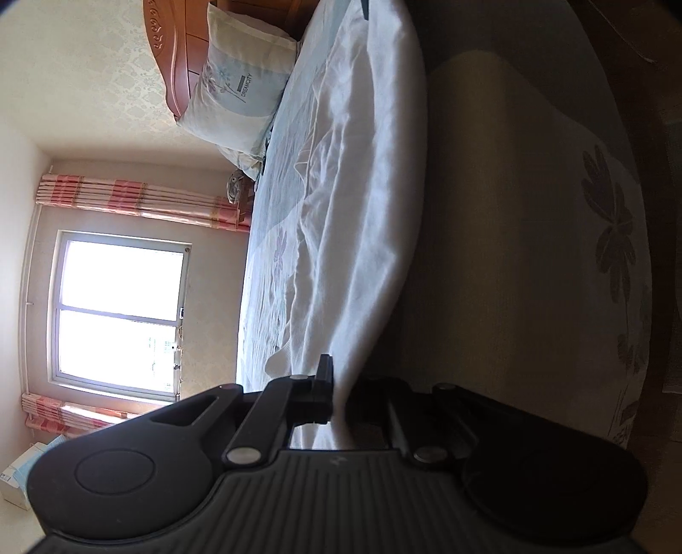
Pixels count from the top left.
<question>Please identify which of point (134, 74) and the pillow located at (239, 85) is nearest the camera.</question>
<answer>The pillow located at (239, 85)</answer>
<question>What's the range from the camera to the carved wooden headboard located at (183, 56)?</question>
<answer>980 mm</answer>
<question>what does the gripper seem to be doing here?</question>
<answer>handling a white cloth on the bed</answer>
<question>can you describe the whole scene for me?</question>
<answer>it's a bedroom seen sideways, with a black gripper up close at a bed that has a white cloth on top of patterned bedding. there's a pillow by a reddish-brown wooden headboard. a bright window with red and cream checked curtains is in the background.</answer>
<question>Is point (191, 75) set back farther from the camera than point (120, 331)? Return a boolean.</question>
<answer>False</answer>
<question>How far apart, point to point, are the carved wooden headboard located at (183, 56) and the pillow located at (239, 85)?</question>
<answer>502 mm</answer>
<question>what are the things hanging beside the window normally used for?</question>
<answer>they're curtains, used to block light and give privacy.</answer>
